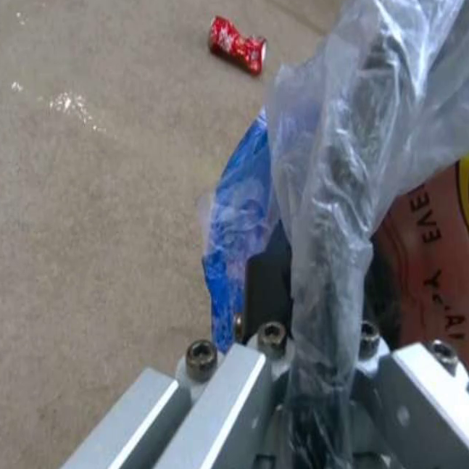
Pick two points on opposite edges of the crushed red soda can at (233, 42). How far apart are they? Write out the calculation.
Physical span ≈ 12.0 cm
Endpoints: (210, 31), (264, 59)
Apparent span = sqrt((264 - 210)^2 + (59 - 31)^2) = 61 px
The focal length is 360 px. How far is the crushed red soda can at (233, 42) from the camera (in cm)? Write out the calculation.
Depth = focal length * physical span / apparent span = 360 * 12.0 / 61 = 70.8 cm
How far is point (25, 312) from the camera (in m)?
0.38
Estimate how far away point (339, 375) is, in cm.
9.5
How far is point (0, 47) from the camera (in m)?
0.55
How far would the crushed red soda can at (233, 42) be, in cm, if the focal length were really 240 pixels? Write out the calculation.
Depth = focal length * physical span / apparent span = 240 * 12.0 / 61 = 47.2 cm
